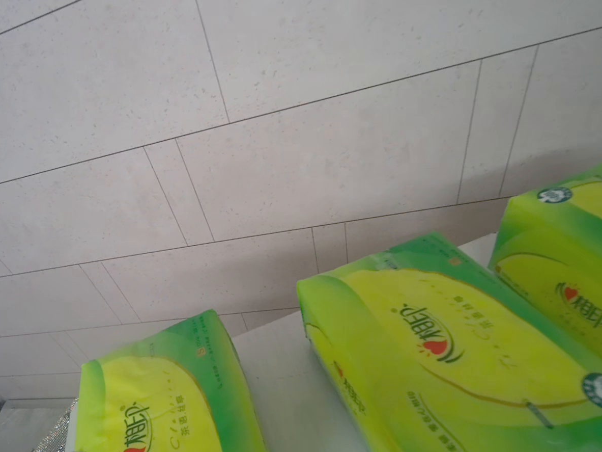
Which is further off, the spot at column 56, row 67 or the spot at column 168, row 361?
the spot at column 56, row 67
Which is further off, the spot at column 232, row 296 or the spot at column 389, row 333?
the spot at column 232, row 296
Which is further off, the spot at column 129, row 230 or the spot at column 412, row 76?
the spot at column 129, row 230
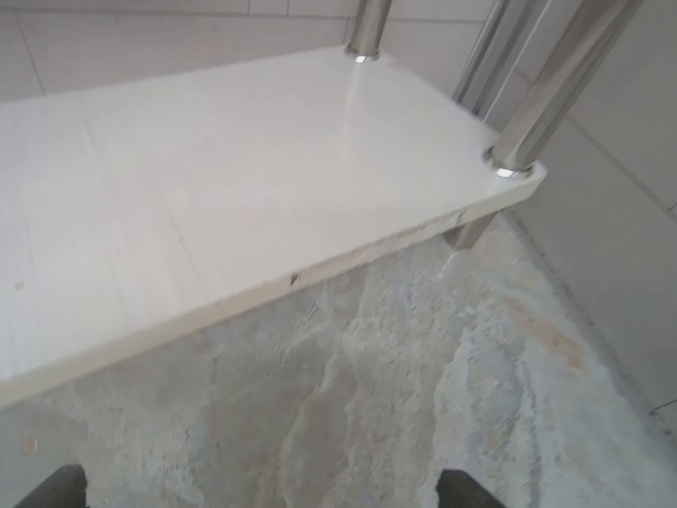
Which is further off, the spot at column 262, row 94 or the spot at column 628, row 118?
the spot at column 628, row 118
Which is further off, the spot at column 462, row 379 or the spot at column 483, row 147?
the spot at column 483, row 147
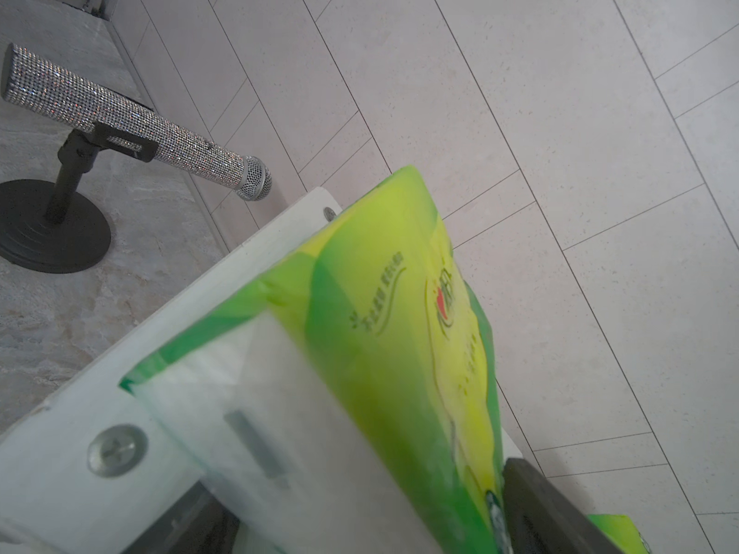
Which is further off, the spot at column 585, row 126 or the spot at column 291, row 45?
the spot at column 291, row 45
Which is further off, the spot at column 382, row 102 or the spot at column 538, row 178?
the spot at column 382, row 102
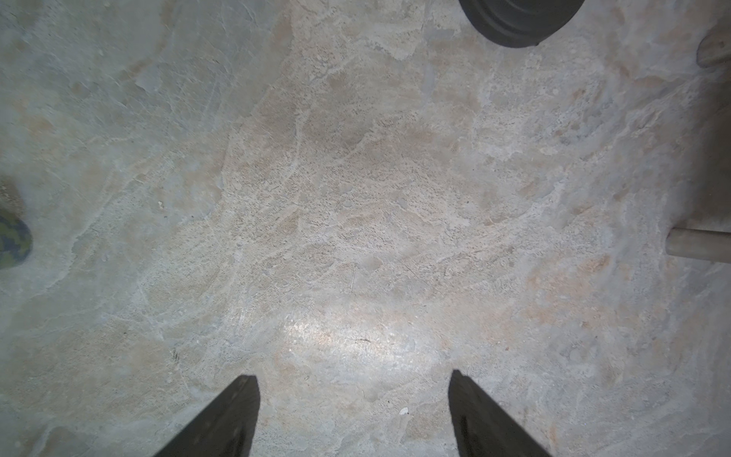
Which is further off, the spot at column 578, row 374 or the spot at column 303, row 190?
the spot at column 578, row 374
